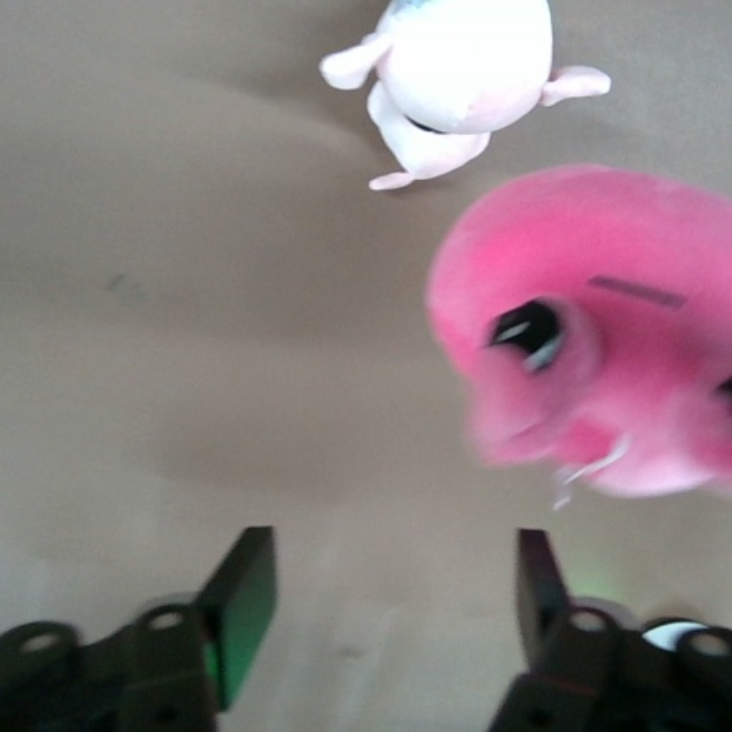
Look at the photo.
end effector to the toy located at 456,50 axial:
0.191 m
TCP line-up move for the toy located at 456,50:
right: 0.022 m, up: 0.198 m
